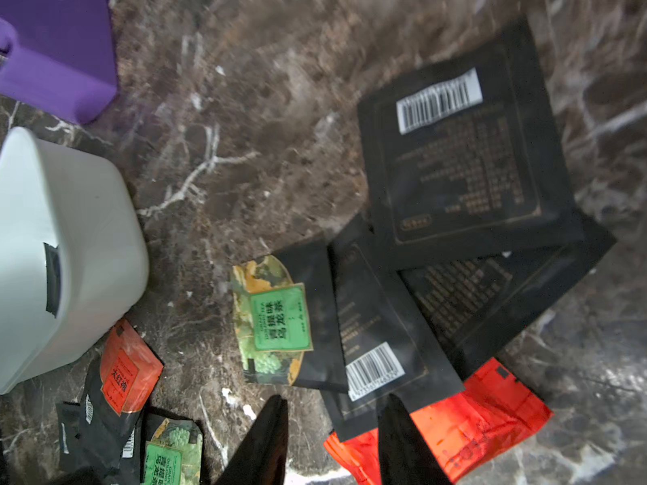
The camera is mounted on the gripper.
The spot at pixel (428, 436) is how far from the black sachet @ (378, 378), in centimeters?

3.1 cm

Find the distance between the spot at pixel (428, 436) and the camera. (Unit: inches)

4.9 in

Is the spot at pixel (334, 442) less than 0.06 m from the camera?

nope

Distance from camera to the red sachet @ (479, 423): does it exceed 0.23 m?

nope

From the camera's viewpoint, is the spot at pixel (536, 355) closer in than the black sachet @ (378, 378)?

yep

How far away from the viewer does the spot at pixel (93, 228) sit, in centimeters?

21.5 cm

